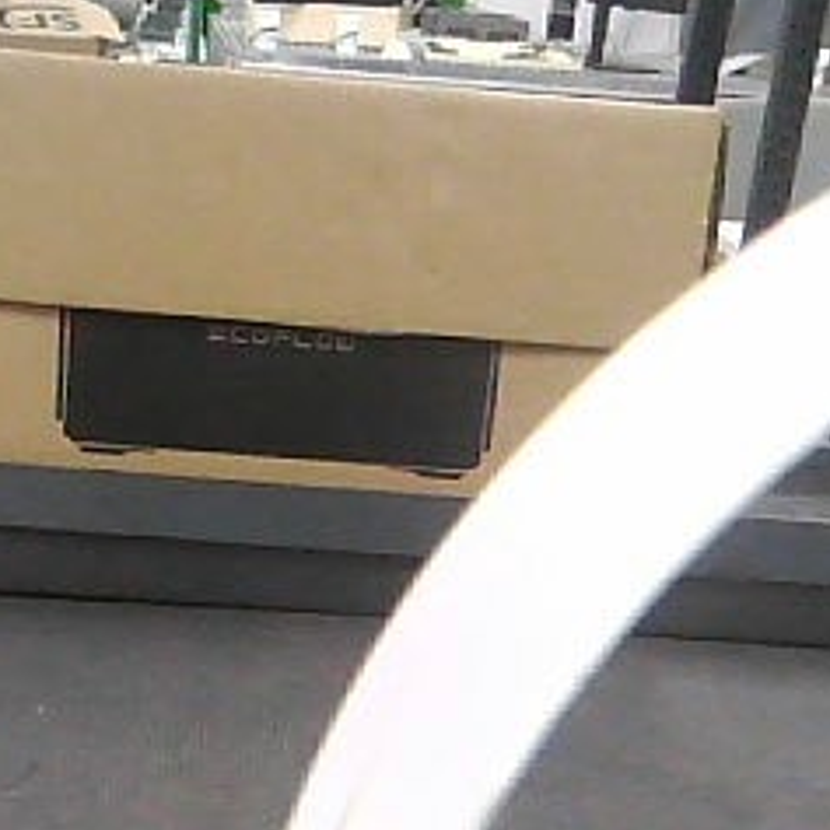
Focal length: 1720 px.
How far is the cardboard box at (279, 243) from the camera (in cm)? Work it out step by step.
Physical span ≈ 21.6 cm
Edges: (261, 479), (292, 74)
Span in pixels = √((292 − 261)² + (479 − 74)²) = 406 px
Depth = focal length × physical span ÷ span in pixels = 1720 × 21.6 ÷ 406 = 91.5 cm
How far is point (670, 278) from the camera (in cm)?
93.8
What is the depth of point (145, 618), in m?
0.964
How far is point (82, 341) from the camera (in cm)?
94.6
